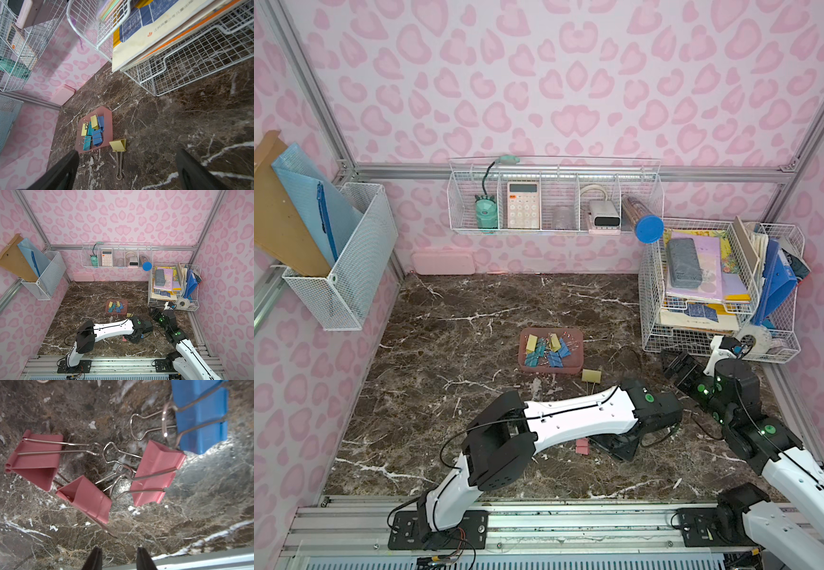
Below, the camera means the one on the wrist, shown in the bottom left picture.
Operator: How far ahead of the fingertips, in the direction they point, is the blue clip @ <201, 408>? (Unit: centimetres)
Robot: Still 3 centimetres.
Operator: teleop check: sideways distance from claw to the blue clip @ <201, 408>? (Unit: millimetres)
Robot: 51 millimetres to the right, more or less.
